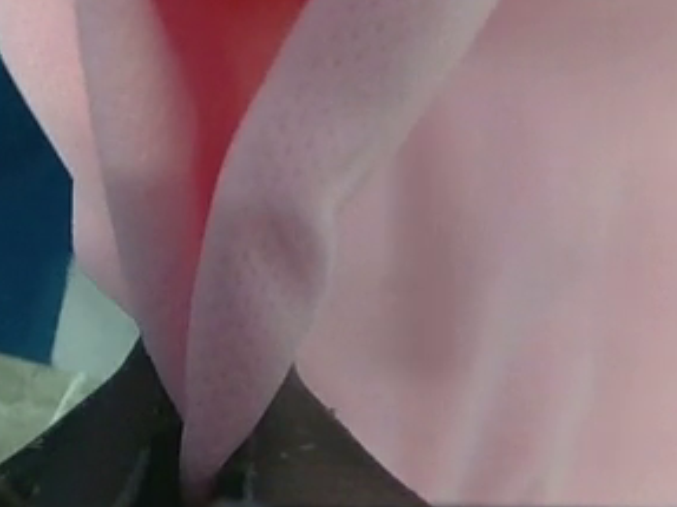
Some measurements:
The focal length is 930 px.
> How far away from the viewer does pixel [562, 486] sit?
About 8.7 in.
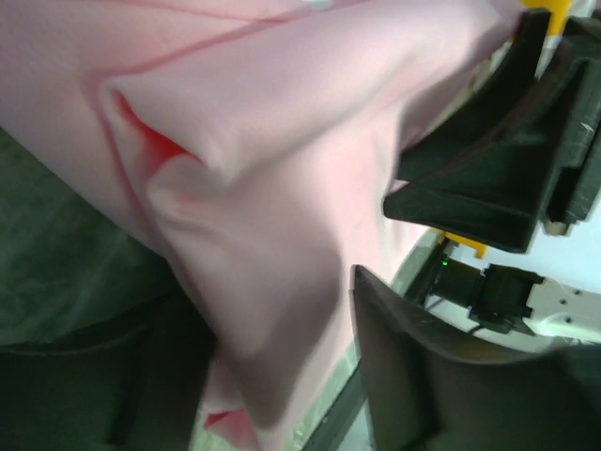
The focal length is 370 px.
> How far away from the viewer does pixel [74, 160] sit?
About 3.5 in.
